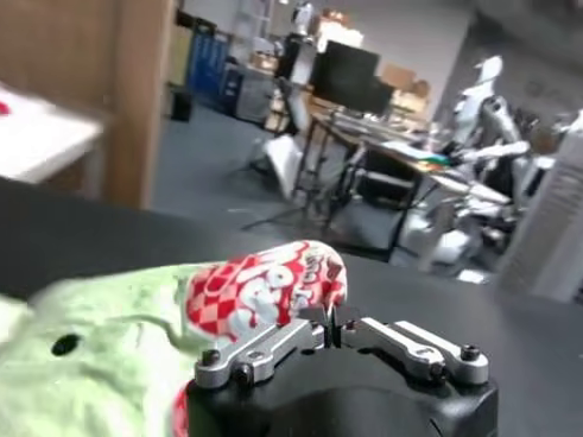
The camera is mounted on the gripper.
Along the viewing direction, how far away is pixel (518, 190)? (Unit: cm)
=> 191.2 cm
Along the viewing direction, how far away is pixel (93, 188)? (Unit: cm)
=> 113.8 cm
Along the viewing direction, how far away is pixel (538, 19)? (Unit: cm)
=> 642.6 cm
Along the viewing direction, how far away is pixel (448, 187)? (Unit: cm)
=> 157.1 cm
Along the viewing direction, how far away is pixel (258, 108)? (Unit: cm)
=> 619.4 cm
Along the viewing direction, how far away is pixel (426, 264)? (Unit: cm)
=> 187.9 cm
